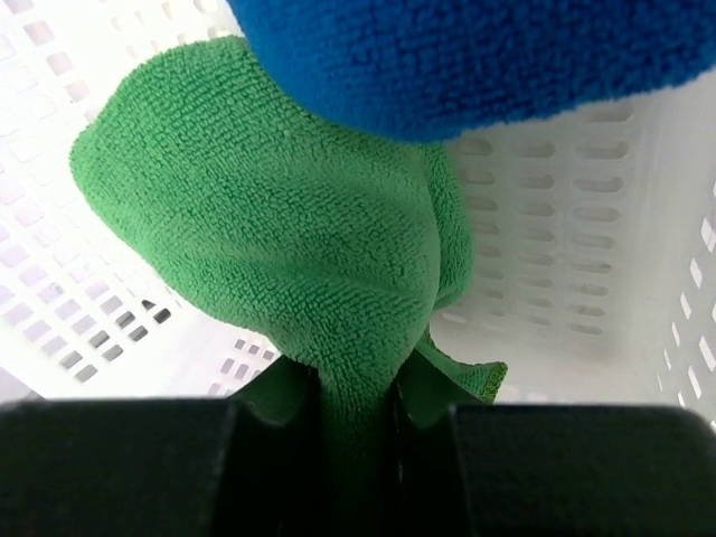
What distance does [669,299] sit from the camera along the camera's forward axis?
0.133 metres

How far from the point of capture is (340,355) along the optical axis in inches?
3.80

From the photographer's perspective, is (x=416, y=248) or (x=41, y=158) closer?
(x=416, y=248)

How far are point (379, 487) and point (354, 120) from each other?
7.8cm

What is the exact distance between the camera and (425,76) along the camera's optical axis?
0.260ft

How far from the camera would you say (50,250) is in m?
0.224

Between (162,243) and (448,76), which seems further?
(162,243)

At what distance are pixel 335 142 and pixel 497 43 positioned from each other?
0.038 m

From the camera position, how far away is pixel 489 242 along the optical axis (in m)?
0.152

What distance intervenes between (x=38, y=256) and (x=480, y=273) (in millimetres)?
208

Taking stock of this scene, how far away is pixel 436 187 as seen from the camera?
0.423 feet

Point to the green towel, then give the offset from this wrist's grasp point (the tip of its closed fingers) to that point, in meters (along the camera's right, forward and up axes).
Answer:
[280, 224], offset (-0.016, -0.053, 0.027)

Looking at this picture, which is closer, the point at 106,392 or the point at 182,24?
the point at 182,24

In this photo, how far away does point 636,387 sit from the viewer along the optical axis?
6.45 inches

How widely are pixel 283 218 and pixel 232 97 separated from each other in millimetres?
27

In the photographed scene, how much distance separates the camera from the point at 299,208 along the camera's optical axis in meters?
0.096

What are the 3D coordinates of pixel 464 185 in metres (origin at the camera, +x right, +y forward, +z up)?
(0.033, 0.142, 0.027)

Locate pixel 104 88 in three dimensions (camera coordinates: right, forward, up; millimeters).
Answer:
(-111, 197, 78)
